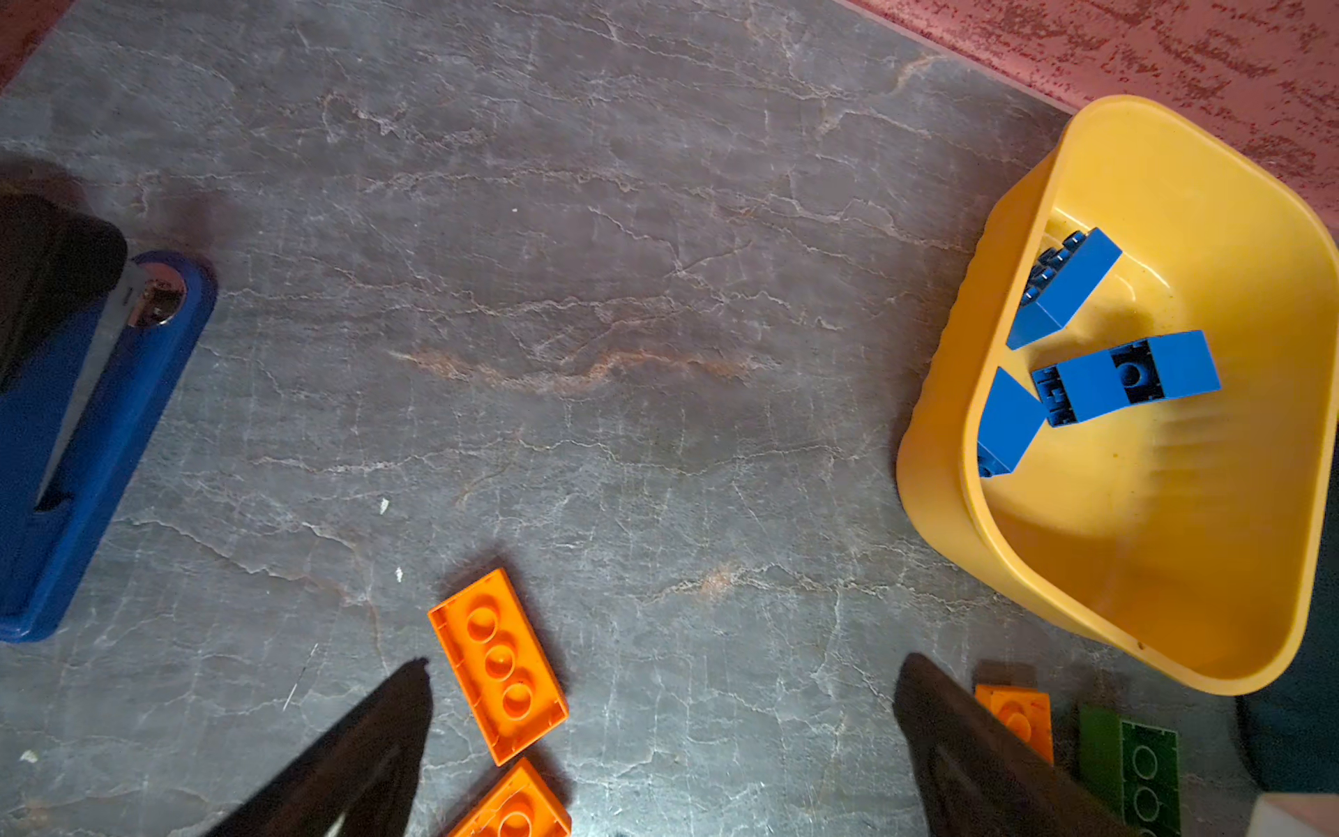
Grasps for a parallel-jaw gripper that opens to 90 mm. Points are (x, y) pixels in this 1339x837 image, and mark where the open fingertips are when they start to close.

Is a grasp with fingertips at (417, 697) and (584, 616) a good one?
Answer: Yes

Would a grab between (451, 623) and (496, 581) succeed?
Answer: No

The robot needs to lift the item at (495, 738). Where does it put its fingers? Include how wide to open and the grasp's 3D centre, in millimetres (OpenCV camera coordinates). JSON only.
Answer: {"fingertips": [[444, 696], [560, 619]], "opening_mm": 54, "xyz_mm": [-70, 98, 204]}

